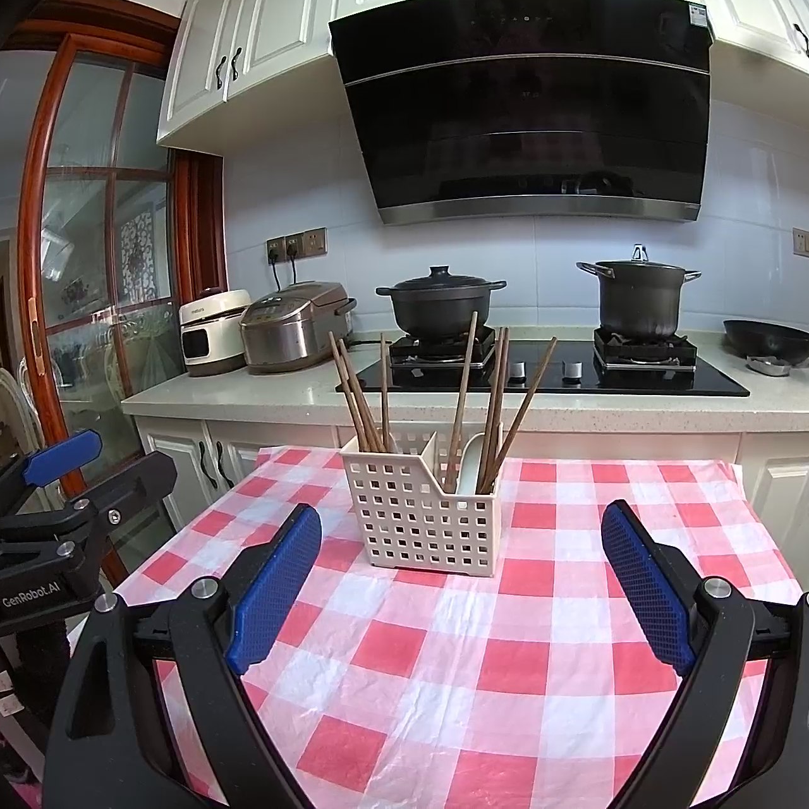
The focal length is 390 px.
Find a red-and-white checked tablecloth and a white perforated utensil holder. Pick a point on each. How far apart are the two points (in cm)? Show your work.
Red-and-white checked tablecloth: pixel (492, 651), depth ≈ 29.3 cm
White perforated utensil holder: pixel (425, 525), depth ≈ 37.2 cm
Offset in the image plane ≈ 11.6 cm
Depth offset = 37.2 - 29.3 = 7.9 cm
Straight-line distance = sqrt(offset in the image plane^2 + depth offset^2) = sqrt(11.6^2 + 7.9^2) = 14.0 cm
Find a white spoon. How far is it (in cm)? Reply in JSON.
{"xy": [473, 471], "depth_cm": 40.8}
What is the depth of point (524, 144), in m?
0.803
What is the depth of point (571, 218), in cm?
101.1
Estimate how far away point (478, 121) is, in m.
0.771
